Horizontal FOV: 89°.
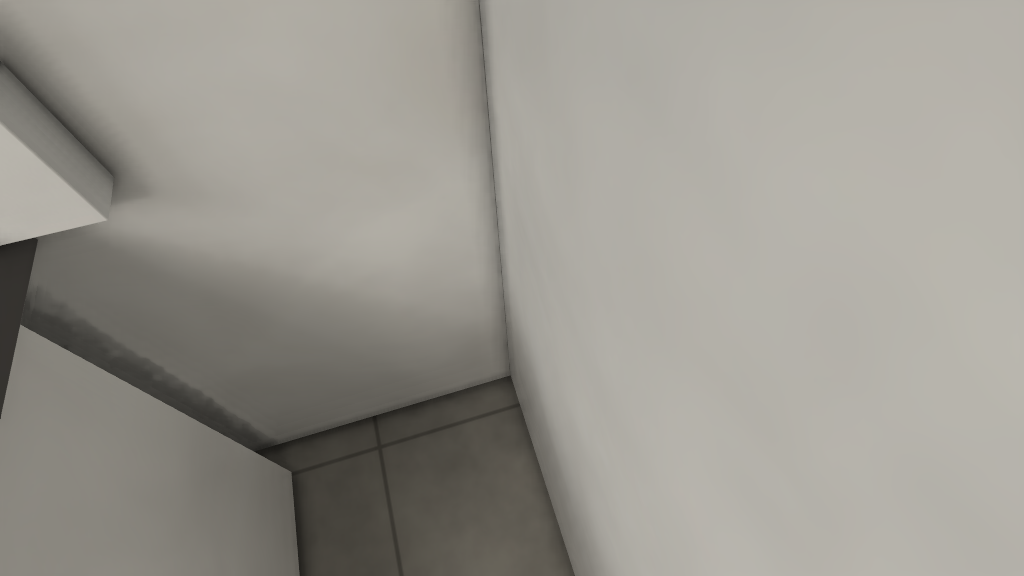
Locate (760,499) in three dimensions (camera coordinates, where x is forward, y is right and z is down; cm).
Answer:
(22.3, 10.6, 9.0)

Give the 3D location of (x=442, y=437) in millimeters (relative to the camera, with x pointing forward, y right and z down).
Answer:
(1252, -167, 358)

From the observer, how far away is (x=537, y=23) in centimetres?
34.6

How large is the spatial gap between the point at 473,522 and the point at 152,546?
640 millimetres

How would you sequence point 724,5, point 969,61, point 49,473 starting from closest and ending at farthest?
point 969,61, point 724,5, point 49,473

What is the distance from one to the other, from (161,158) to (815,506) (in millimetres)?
623

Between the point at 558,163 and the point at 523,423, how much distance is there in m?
0.972

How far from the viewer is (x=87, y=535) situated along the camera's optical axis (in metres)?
0.573

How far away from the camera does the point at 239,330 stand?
0.825 meters

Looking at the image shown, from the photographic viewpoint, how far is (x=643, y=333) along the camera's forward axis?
308 millimetres

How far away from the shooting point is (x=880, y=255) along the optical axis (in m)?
0.130

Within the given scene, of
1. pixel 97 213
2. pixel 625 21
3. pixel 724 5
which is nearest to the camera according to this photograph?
pixel 724 5

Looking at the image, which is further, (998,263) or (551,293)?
(551,293)

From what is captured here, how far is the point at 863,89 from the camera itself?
0.122 meters

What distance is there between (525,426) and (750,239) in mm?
1136

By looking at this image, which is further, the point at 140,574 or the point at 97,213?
the point at 140,574

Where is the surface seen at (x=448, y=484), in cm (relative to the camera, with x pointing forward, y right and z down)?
(119.6, -14.5, 45.0)

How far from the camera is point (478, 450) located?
1.233 m

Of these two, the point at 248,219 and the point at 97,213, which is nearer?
the point at 97,213

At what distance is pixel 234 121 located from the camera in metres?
0.528

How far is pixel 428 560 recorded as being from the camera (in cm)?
111.7

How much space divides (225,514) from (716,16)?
3.276 feet

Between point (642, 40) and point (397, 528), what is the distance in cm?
117.0
